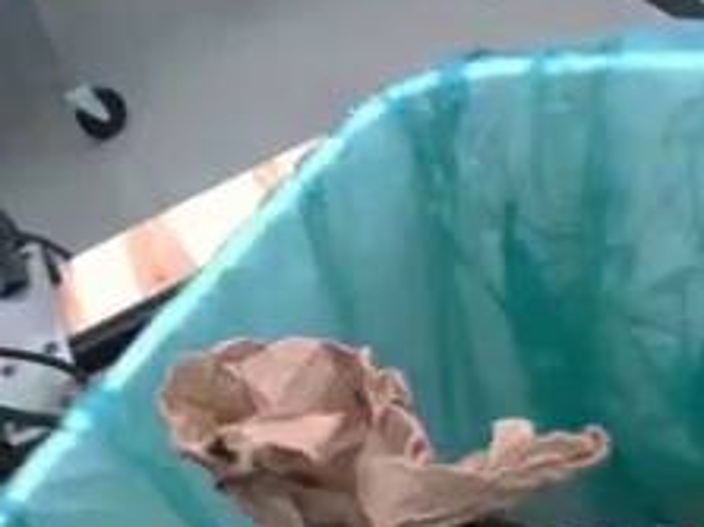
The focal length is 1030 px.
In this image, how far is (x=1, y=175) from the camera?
247.2 cm

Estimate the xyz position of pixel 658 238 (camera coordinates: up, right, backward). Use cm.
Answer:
(0.4, 6.0, -20.7)

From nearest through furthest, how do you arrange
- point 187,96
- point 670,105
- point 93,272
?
point 670,105
point 93,272
point 187,96

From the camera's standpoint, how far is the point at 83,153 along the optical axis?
8.009ft

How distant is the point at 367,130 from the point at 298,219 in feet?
0.088

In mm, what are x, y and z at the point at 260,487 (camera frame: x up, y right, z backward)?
(-24, -10, -108)

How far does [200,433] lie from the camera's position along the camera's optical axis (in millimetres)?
112

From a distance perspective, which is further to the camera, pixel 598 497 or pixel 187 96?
pixel 187 96

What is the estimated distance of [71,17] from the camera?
3053 mm

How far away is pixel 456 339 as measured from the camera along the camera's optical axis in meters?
0.248

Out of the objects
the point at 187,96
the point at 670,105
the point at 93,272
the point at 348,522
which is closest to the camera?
the point at 348,522

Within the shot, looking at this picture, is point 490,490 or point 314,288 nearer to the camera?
point 490,490

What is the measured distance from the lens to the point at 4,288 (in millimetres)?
691

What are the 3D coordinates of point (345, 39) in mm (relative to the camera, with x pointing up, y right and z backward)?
(525, -19, -2513)

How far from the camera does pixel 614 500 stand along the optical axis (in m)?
0.252

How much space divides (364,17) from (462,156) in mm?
2404

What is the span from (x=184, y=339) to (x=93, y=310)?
1.699 feet

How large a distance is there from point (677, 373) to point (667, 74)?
61 millimetres

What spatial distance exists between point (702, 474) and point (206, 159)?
211.1cm

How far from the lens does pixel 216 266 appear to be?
20.2 centimetres

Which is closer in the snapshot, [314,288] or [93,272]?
[314,288]

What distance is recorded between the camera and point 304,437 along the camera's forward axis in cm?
10.5

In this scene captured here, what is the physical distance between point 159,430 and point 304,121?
2129 mm
